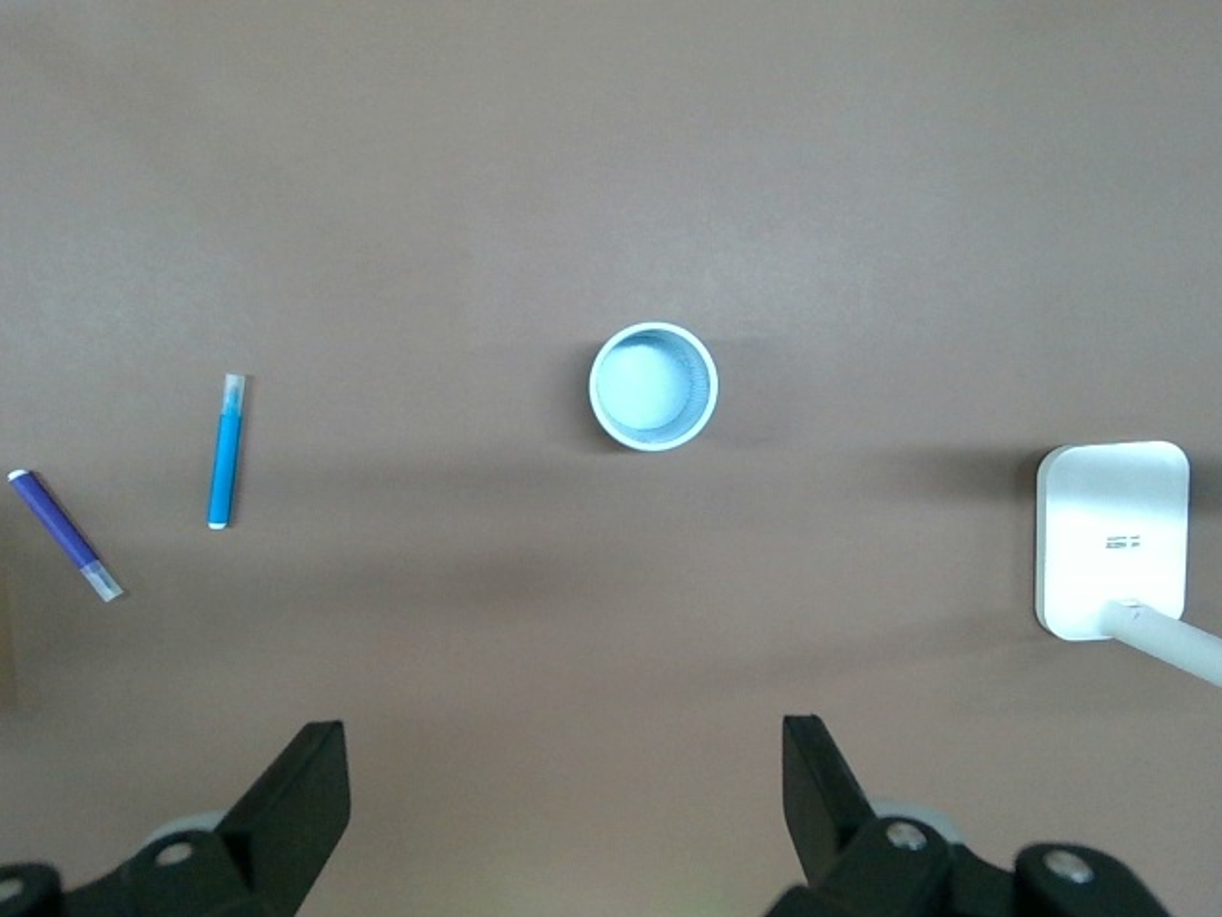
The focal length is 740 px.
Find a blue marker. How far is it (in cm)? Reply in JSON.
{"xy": [235, 383], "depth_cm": 60.9}
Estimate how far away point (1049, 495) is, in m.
0.61
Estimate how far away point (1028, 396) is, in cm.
61.2
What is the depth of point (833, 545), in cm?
63.0
